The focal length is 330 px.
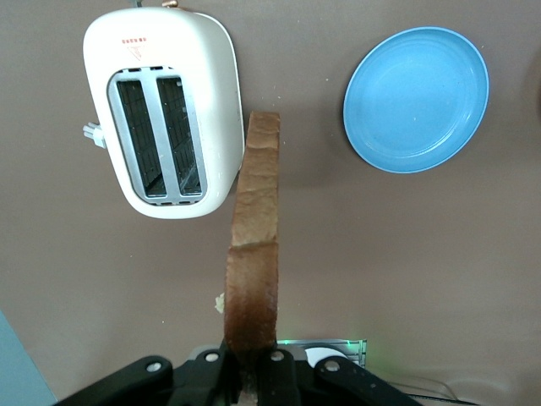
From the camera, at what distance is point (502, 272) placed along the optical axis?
0.606m

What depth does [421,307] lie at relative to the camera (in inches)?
25.65

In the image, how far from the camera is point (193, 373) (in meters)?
0.107

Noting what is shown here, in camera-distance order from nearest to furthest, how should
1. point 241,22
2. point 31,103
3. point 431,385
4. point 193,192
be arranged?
1. point 193,192
2. point 241,22
3. point 31,103
4. point 431,385

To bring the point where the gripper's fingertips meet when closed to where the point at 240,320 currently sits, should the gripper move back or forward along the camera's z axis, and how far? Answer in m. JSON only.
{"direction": "back", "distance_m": 0.046}

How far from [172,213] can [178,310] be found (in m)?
0.368

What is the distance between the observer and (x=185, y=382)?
0.328ft

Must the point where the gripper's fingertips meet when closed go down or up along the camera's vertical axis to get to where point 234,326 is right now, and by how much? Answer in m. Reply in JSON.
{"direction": "up", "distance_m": 0.019}

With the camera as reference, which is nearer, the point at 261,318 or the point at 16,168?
the point at 261,318

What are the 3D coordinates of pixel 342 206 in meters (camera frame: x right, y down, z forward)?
(0.118, 0.000, 0.559)

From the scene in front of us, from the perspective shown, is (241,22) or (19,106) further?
(19,106)

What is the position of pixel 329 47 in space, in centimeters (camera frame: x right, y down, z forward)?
(7.7, -21.9, 45.0)

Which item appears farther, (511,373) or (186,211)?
(511,373)

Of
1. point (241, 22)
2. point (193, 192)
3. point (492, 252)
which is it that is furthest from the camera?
point (492, 252)

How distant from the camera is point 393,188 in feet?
1.770

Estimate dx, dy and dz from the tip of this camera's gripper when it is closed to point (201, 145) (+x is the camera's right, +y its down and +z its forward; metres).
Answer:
(-0.066, -0.128, 0.184)

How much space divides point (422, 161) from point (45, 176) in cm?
62.2

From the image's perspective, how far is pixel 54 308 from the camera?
0.694 metres

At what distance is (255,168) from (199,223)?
1.473 feet

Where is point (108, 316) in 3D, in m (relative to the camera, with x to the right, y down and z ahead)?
(-0.355, 0.237, 0.700)

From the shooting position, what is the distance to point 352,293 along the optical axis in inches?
25.33

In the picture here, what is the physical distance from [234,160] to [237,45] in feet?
0.551

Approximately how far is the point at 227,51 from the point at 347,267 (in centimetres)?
42.0

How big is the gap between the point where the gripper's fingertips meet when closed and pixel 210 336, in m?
0.605

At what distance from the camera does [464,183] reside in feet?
1.738

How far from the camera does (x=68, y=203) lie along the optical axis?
577 millimetres

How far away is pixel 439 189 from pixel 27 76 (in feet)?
2.172
